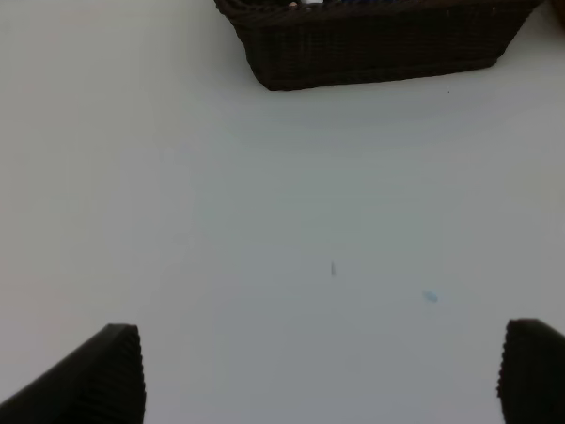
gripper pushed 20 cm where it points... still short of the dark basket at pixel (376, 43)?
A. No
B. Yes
B. Yes
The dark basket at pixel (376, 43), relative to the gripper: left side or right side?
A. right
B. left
A. right
